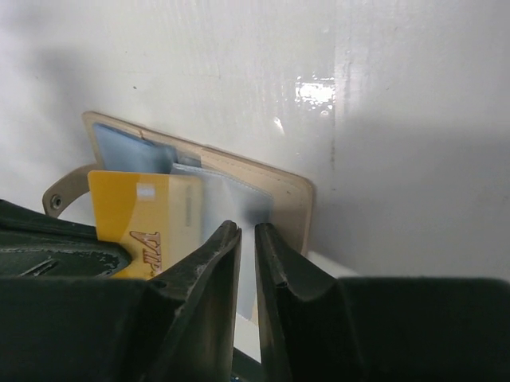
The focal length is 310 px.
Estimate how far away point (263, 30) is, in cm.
10.7
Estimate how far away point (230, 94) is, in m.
0.129
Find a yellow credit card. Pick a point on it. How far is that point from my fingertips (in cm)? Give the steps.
Where the fingertips would meet: pixel (247, 227), depth ≈ 14.9 cm
Yellow credit card: pixel (147, 212), depth ≈ 16.4 cm
Ahead = object depth − fingertip depth = 16.4 − 14.9 = 1.5 cm
Right of the fingertips ≈ -5.3 cm
Down from the fingertips ≈ -0.6 cm
Straight-line distance = √(ahead² + right² + down²) = √(1.5² + (-5.3)² + (-0.6)²) = 5.5 cm
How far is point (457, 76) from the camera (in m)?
0.082
